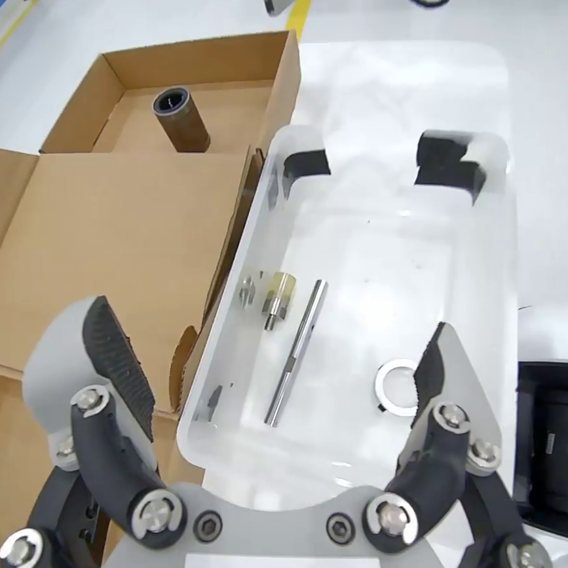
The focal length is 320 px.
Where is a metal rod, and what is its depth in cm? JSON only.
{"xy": [316, 301], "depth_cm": 32.4}
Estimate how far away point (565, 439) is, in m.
0.561
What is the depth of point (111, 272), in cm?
32.8
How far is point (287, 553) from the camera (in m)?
0.056
